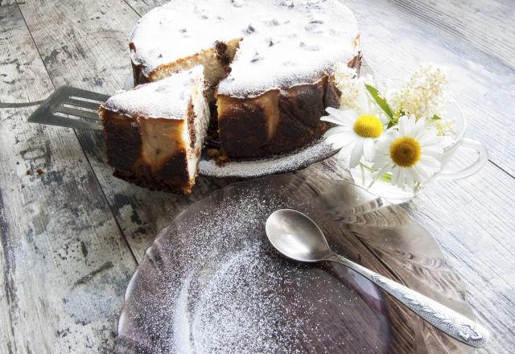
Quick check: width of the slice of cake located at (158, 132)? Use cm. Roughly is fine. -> 7 centimeters
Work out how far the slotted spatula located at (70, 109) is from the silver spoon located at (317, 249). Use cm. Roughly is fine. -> 22 centimeters
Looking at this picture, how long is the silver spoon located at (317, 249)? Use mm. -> 150 millimeters
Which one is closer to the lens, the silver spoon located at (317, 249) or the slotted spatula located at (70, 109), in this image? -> the silver spoon
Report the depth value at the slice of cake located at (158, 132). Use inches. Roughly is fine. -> 18 inches
